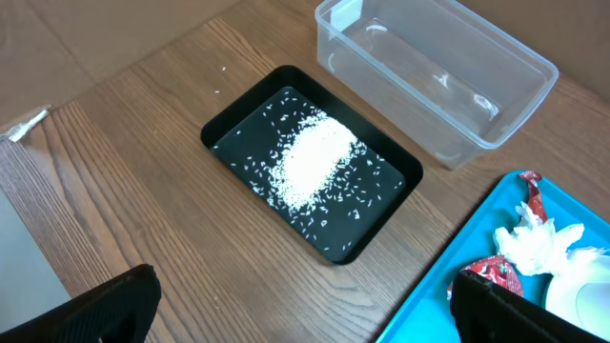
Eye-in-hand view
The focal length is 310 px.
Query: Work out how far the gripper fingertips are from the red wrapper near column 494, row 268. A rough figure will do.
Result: ~38 centimeters.
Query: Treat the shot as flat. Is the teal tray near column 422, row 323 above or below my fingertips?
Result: Below.
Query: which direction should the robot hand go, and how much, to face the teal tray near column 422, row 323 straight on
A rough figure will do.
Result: Right by 14 centimeters, then down by 26 centimeters.
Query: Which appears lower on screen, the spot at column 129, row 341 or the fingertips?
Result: The spot at column 129, row 341.
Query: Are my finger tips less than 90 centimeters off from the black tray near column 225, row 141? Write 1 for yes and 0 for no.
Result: 1
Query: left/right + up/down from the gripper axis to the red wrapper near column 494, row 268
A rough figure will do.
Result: Right by 24 centimeters, then down by 21 centimeters.
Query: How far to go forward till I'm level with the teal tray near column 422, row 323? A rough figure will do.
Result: ~19 centimeters.
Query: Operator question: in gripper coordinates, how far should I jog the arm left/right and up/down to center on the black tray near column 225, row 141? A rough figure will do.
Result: Left by 12 centimeters, then down by 9 centimeters.
